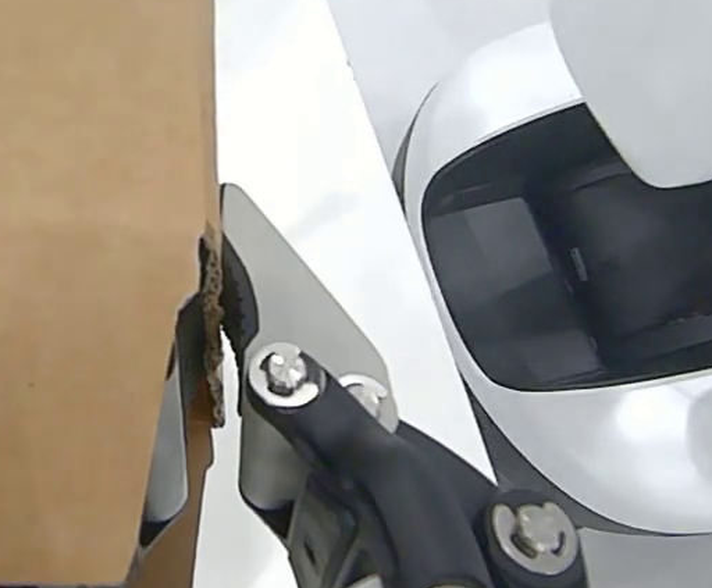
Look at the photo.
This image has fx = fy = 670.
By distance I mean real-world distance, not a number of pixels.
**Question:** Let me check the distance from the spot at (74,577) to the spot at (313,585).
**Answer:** roughly 40 mm

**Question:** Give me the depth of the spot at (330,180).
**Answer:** roughly 349 mm

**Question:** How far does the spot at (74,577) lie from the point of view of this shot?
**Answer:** roughly 60 mm

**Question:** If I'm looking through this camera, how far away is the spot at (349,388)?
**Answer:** roughly 94 mm

